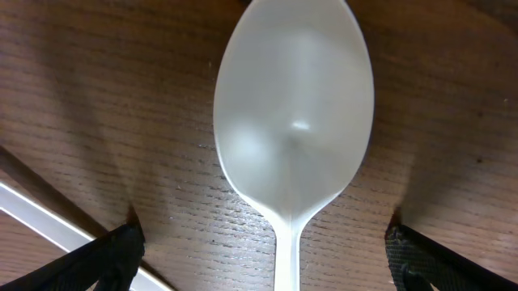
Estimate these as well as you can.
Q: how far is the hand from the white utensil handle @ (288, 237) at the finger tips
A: About 1.5 cm.
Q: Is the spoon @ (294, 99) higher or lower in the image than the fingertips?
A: Higher.
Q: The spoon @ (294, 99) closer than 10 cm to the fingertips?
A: Yes.
